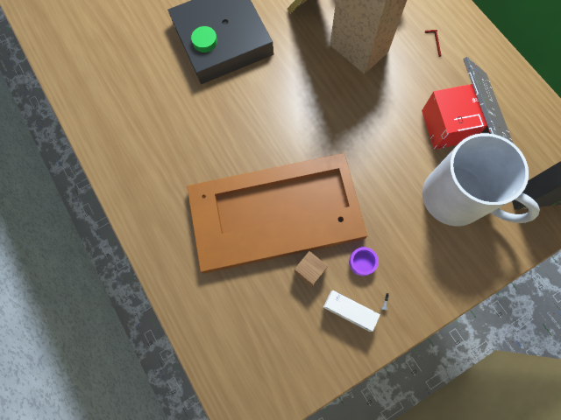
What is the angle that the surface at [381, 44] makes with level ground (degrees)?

90

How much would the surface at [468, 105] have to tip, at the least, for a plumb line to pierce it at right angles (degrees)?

0

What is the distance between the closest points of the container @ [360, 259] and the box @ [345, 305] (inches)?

1.3

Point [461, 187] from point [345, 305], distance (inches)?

7.0

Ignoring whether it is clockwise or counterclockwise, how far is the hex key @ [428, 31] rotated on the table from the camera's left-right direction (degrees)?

87

